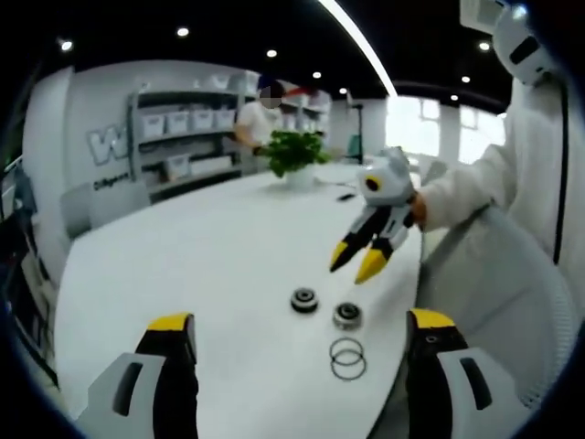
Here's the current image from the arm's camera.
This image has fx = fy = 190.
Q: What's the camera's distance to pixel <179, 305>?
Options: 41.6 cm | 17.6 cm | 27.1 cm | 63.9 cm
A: 27.1 cm
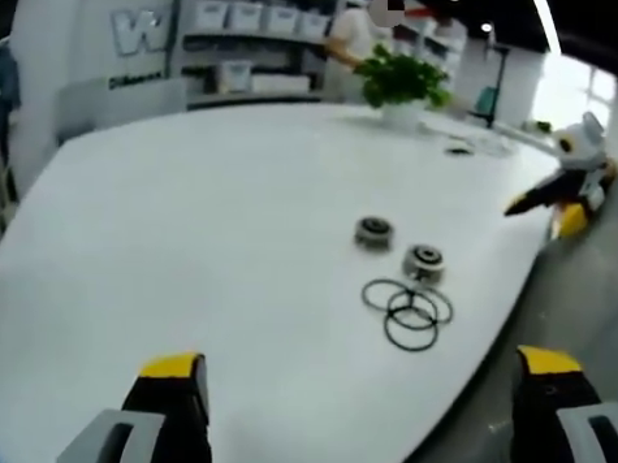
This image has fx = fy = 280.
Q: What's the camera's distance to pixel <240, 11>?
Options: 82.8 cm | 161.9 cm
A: 161.9 cm
